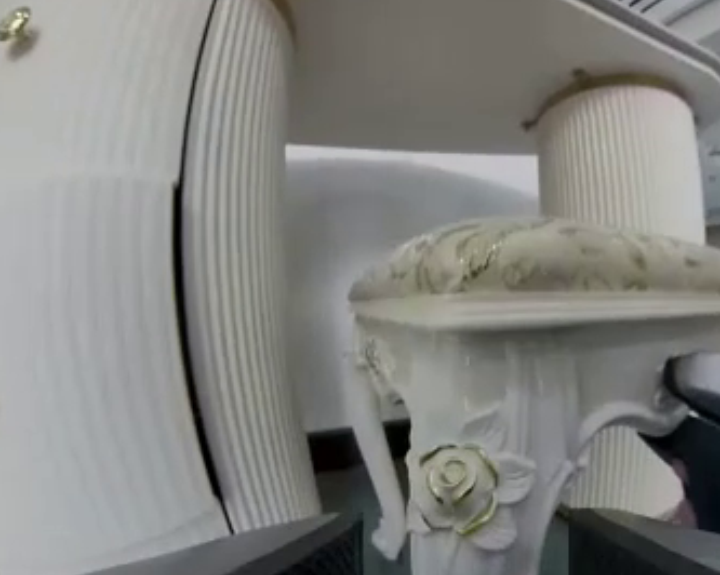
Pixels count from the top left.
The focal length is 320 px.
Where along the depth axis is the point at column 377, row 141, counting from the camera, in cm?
69.3 cm.
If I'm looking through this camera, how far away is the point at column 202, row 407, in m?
I'd estimate 0.306 m.
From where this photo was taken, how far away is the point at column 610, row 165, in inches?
The depth is 15.4 in.
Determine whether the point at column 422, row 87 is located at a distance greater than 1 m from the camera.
Nope
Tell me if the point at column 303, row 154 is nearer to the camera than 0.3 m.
Nope
